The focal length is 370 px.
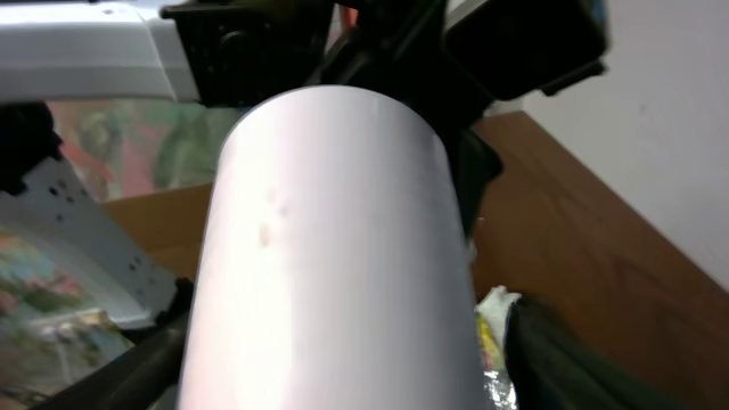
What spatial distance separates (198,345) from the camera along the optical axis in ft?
0.233

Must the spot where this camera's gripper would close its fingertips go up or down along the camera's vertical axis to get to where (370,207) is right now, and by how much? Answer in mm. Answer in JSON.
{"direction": "up", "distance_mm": 34}

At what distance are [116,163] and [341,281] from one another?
1.050 meters

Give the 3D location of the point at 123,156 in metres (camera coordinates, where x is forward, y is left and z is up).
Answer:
(0.910, 0.589, 0.115)

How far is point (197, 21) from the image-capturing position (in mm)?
193

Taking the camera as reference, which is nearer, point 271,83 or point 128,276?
point 271,83

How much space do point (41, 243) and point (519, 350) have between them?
0.397 m

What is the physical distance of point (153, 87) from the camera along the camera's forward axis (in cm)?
21.9

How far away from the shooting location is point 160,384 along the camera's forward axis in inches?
2.55

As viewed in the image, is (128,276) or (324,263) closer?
(324,263)

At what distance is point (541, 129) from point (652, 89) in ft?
1.080

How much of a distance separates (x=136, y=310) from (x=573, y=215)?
0.702m

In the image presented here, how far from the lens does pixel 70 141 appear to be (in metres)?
0.858

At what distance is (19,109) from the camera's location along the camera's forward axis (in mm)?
288

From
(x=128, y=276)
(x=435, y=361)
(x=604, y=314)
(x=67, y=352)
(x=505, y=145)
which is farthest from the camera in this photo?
(x=67, y=352)

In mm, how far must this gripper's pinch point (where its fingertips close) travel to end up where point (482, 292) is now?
528

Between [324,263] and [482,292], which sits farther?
[482,292]

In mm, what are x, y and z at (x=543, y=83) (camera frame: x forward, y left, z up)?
(140, -69, 45)

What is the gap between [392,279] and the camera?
6.9 cm

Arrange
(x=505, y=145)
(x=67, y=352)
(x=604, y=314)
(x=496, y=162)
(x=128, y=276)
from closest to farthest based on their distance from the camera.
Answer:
(x=496, y=162) → (x=128, y=276) → (x=604, y=314) → (x=505, y=145) → (x=67, y=352)

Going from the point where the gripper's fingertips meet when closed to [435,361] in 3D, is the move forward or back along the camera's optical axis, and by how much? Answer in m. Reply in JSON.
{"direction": "back", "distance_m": 0.030}

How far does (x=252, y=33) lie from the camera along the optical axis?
0.640 feet

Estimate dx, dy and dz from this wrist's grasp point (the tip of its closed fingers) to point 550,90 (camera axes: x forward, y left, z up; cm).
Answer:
(5.1, -7.5, 7.9)

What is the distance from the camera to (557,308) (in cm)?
54.1

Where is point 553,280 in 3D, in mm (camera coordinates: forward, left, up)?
(577, -301, -122)

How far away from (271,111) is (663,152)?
714 millimetres
